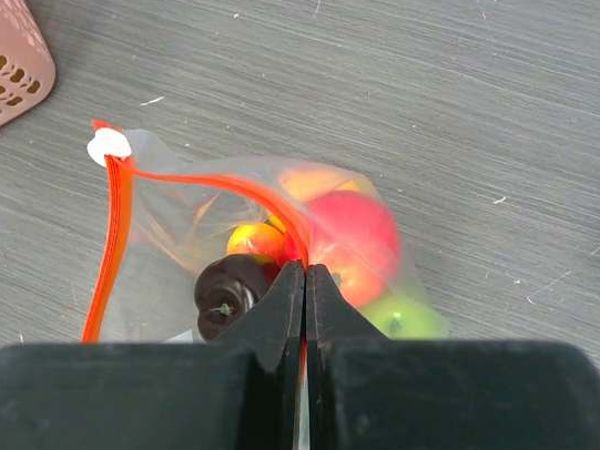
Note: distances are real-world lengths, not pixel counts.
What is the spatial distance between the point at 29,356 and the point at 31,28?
1.615 ft

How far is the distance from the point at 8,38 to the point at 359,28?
0.313 metres

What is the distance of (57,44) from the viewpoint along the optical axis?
45.5 cm

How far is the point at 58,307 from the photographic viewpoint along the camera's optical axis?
1.294 feet

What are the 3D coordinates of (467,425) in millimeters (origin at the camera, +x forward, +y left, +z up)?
(31, -12, -14)

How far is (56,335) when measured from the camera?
0.389 meters

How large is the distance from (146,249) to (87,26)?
0.254 metres

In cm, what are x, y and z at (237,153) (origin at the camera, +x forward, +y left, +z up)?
(41.1, 5.8, 6.7)

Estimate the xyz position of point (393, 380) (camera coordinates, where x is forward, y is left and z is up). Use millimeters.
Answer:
(33, -7, -12)

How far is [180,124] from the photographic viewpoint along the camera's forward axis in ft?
1.386

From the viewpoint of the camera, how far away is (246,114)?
1.373 ft

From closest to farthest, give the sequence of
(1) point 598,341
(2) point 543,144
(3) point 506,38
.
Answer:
(1) point 598,341 → (2) point 543,144 → (3) point 506,38

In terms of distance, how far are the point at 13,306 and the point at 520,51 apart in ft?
1.735

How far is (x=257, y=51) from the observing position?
17.02 inches

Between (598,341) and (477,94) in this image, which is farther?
(477,94)

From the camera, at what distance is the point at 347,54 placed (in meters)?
0.423

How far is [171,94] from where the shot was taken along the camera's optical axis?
1.412 ft

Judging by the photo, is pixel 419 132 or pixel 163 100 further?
pixel 163 100

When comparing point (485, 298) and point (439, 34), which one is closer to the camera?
point (485, 298)

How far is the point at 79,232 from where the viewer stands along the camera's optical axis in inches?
16.06

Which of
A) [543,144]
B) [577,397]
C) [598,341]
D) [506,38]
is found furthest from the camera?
[506,38]

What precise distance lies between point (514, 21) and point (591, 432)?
0.480m

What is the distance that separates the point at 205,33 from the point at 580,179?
38.4 cm
